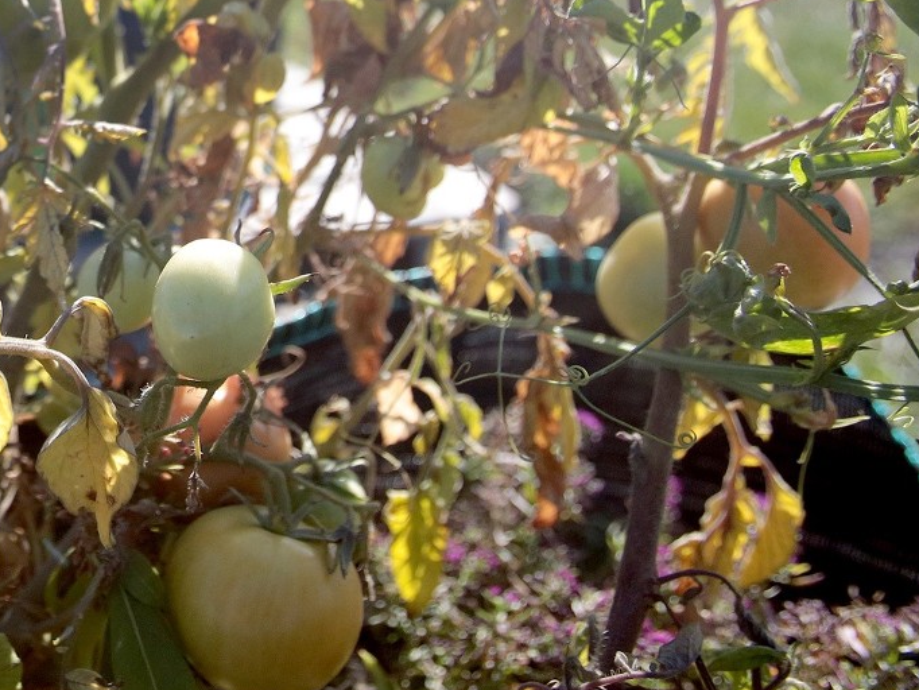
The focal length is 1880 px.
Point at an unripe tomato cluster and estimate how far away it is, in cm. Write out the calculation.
Pixel: (759, 252)
Edges: (596, 283), (869, 232)
Size in pixels = √((869 - 596)² + (283 - 232)²) = 278 px
True size ≈ 9.8 cm
Distance = focal length × true size / size in pixels = 1880 × 9.8 / 278 = 66.3 cm
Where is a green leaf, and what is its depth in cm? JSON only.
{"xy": [155, 679], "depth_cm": 56.8}
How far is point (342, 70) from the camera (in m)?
0.716
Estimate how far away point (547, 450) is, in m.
0.733
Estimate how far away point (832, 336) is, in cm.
52.3
